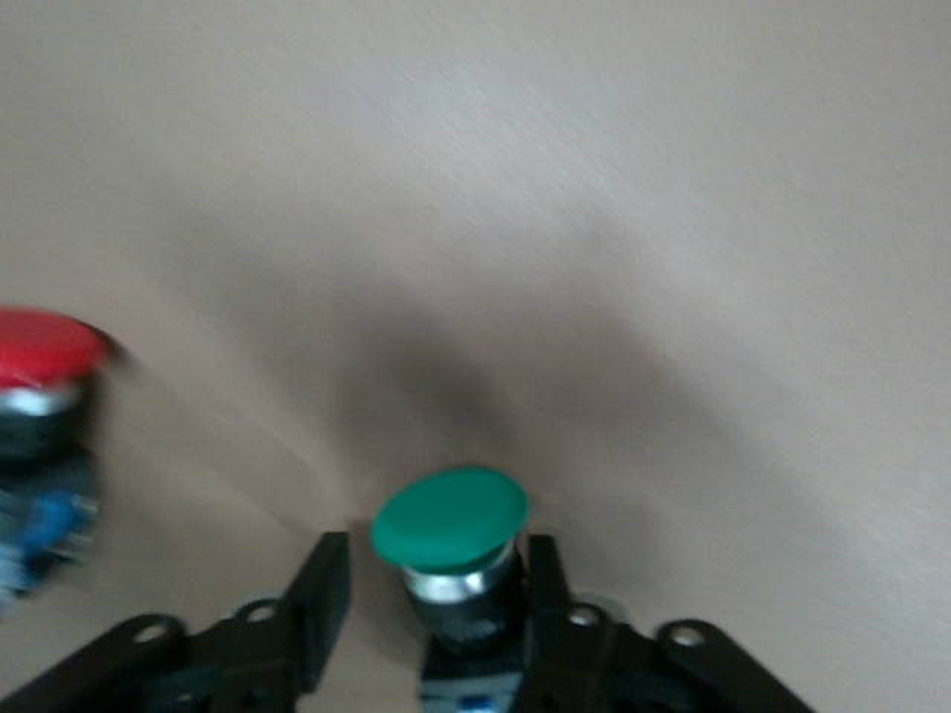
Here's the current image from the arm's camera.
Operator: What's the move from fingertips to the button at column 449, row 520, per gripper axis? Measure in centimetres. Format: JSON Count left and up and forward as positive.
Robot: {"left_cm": -0.3, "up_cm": 2.3, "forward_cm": -2.1}
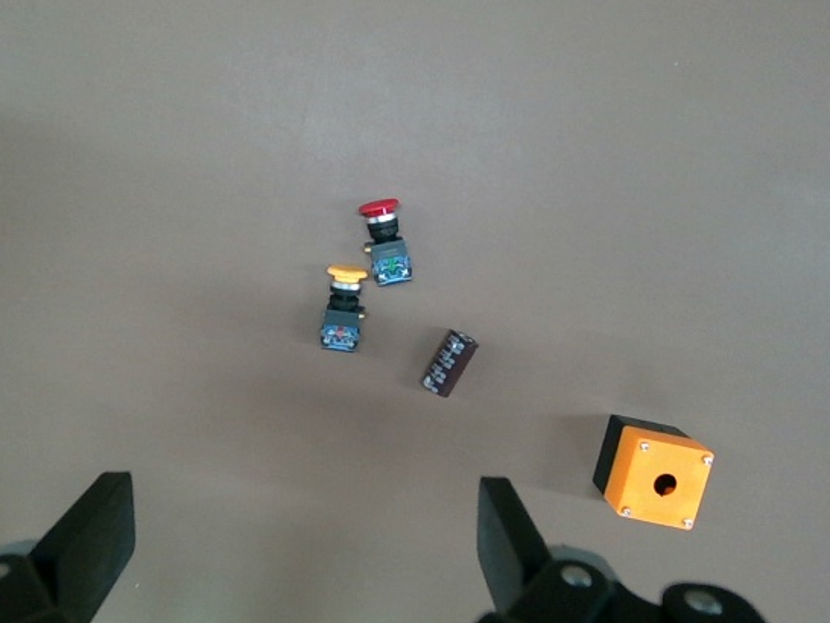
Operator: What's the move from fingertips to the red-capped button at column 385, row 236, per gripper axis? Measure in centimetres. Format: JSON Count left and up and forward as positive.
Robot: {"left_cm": -4.8, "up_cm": 5.2, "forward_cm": 40.1}
